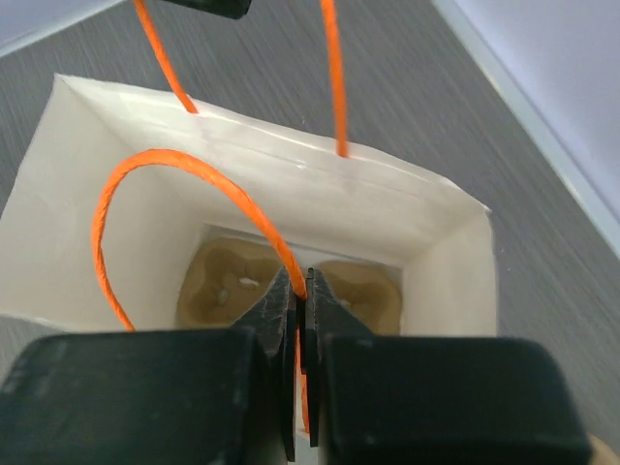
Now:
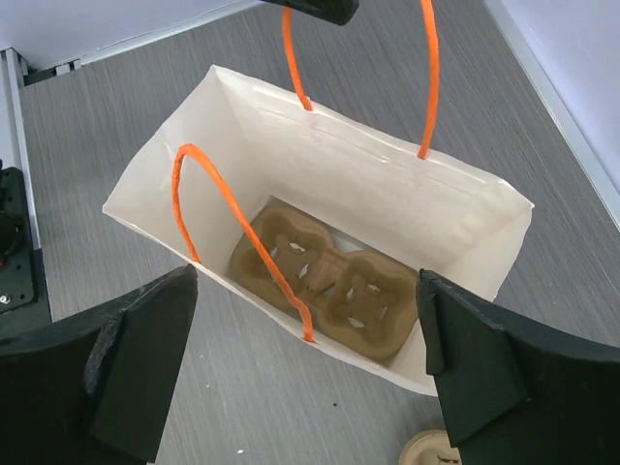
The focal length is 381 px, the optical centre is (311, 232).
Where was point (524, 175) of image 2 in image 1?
[462, 138]
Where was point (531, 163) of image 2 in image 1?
[468, 124]
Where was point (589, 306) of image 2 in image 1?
[544, 268]
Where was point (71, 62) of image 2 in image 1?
out of view
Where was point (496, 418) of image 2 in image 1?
on the gripper
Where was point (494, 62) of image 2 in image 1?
[417, 19]
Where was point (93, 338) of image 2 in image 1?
on the gripper
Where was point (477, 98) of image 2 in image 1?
[403, 61]
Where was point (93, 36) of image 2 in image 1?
out of view
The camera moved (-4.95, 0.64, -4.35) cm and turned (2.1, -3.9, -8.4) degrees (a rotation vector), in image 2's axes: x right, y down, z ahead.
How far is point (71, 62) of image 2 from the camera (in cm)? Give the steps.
Same point in image 1: out of view, so can't triangulate
Depth by eye ≈ 60.8 cm
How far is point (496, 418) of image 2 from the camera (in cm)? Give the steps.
Same point in image 1: it moves with the camera, so can't triangulate
Depth by eye ≈ 8.4 cm
